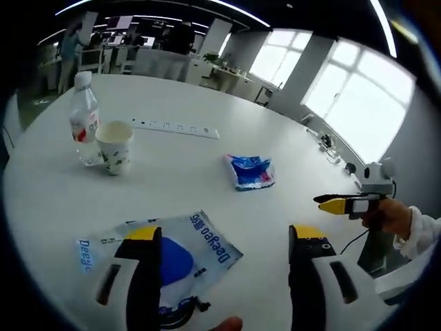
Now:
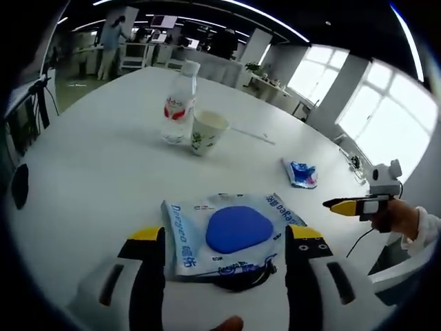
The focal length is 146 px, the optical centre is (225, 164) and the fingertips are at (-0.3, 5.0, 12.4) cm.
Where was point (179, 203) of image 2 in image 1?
[88, 237]
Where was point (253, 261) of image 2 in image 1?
[166, 303]
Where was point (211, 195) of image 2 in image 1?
[119, 224]
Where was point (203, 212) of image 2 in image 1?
[110, 245]
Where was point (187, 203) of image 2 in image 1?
[94, 236]
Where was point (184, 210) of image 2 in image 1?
[92, 245]
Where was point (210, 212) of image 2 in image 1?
[117, 245]
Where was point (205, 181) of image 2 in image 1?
[117, 205]
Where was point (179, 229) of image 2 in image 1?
[86, 267]
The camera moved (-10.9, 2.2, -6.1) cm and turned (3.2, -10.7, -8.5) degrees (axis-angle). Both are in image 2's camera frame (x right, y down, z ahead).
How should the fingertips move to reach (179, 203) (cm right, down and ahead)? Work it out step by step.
Match in image 1: (88, 237)
Lens distortion: too large to triangulate
Estimated depth ≈ 19.9 cm
Right of the camera ≈ -6.7 cm
Down from the camera ≈ 5.7 cm
Offset = (right, down, depth) - fingertips = (-6.7, 5.7, 19.9) - (-0.3, 5.0, 12.4) = (-6.4, 0.7, 7.5) cm
Between the fingers? no
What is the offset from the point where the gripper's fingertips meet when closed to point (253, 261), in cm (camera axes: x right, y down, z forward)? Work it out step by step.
Match in image 1: (166, 303)
Lens distortion: too large to triangulate
Estimated depth ≈ 15.9 cm
Right of the camera ≈ 3.6 cm
Down from the camera ≈ 12.7 cm
Offset = (right, down, depth) - fingertips = (3.6, 12.7, 15.9) - (-0.3, 5.0, 12.4) = (3.9, 7.7, 3.5) cm
Between the fingers? no
